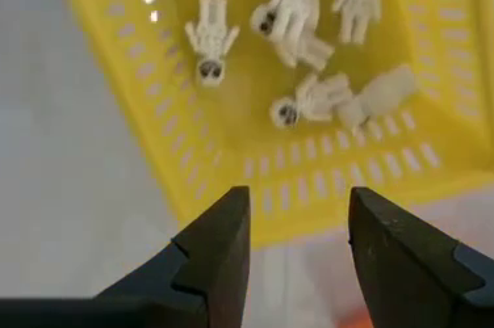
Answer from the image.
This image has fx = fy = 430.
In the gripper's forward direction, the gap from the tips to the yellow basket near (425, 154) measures 2.0 inches.
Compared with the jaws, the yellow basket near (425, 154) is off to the right.
